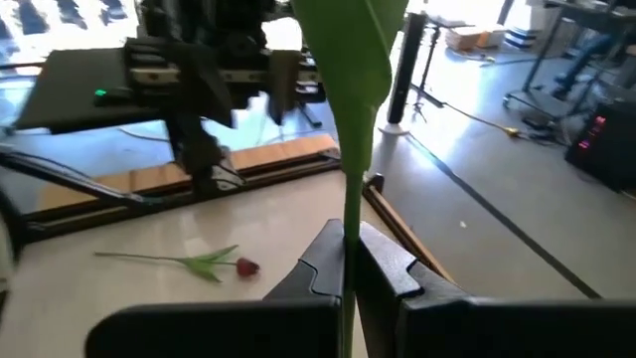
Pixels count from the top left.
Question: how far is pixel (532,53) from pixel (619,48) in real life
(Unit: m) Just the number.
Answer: 2.40

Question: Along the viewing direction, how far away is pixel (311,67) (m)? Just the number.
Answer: 0.31

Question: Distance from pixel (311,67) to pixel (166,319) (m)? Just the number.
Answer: 0.30

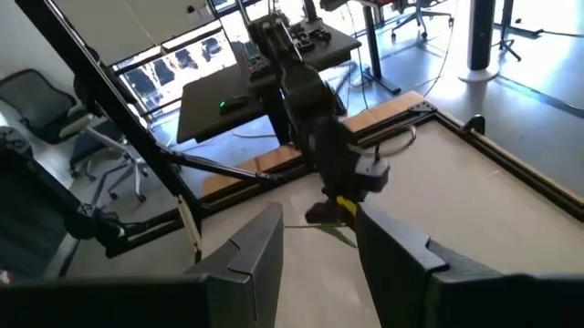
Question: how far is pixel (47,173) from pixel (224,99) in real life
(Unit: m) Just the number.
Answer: 0.73

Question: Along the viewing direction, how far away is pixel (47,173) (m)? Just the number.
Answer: 0.64

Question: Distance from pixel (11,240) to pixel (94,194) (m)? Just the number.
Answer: 0.91

